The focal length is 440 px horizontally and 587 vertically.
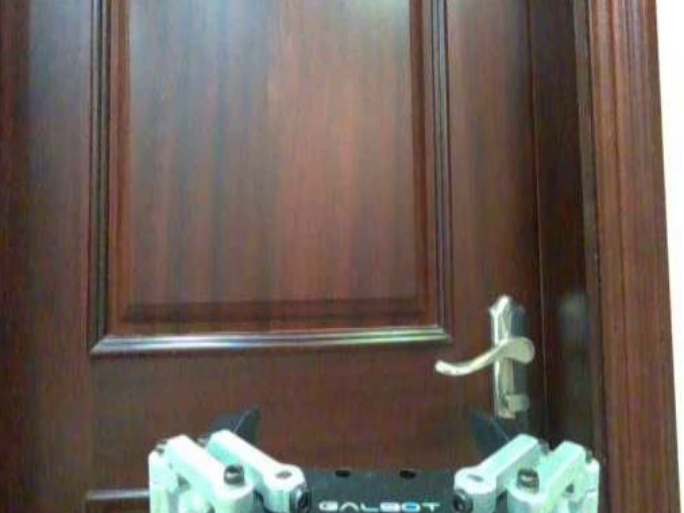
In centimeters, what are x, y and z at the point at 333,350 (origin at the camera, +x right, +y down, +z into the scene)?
(-1.0, 8.7, 54.1)

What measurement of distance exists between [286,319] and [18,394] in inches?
12.76

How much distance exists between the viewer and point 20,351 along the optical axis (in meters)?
0.520

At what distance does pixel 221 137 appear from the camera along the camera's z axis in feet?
1.819

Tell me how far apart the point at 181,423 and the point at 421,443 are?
0.293m

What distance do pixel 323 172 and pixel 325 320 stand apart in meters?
0.140

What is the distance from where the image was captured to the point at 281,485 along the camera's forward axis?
129mm

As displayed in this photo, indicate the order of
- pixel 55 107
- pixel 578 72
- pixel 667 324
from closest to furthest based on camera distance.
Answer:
1. pixel 667 324
2. pixel 578 72
3. pixel 55 107

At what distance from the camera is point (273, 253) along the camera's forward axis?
54.7 centimetres

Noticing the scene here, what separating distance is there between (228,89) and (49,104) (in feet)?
0.715

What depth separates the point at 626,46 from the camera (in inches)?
18.40

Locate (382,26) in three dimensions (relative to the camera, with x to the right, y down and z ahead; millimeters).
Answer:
(53, -224, 578)

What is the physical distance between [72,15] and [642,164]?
67.2 cm

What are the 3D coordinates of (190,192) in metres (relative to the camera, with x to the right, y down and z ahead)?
(-0.187, -0.059, 0.546)

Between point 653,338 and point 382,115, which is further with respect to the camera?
point 382,115

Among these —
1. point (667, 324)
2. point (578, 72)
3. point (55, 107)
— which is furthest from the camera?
point (55, 107)

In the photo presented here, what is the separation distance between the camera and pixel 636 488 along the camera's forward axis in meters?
0.430

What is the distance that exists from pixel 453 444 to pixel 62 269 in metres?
0.504

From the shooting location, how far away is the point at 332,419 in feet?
1.755

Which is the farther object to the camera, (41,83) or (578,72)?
(41,83)

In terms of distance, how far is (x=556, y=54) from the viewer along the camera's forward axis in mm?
530

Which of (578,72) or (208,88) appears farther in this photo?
(208,88)

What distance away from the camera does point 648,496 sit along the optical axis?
0.427m
